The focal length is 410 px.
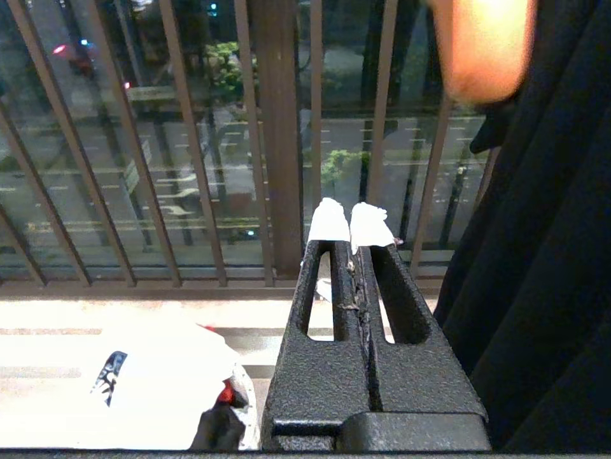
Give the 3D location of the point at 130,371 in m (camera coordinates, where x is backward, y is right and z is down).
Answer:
(-0.840, -0.356, 0.290)

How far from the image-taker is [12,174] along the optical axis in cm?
96.0

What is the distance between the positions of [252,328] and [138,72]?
68.9 centimetres

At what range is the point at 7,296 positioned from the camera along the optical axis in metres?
1.21

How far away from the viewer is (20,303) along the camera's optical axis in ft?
3.93

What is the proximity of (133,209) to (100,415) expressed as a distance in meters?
0.48

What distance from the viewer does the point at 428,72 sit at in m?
0.77

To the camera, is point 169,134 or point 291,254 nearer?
point 169,134

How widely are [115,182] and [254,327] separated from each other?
510 millimetres

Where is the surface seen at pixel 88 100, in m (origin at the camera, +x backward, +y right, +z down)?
(-0.829, -0.433, -0.257)

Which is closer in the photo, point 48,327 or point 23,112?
point 23,112

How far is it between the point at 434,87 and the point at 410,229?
0.38 m

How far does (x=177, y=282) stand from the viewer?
45.93 inches

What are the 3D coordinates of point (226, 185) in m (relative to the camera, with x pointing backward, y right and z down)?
(-0.973, -0.185, -0.102)

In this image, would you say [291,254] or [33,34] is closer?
[33,34]

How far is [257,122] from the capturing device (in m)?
0.84

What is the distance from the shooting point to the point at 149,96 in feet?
2.69

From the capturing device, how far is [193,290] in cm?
116.2

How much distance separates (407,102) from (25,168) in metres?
0.85

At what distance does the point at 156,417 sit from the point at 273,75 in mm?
697

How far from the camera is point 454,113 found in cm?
83.5
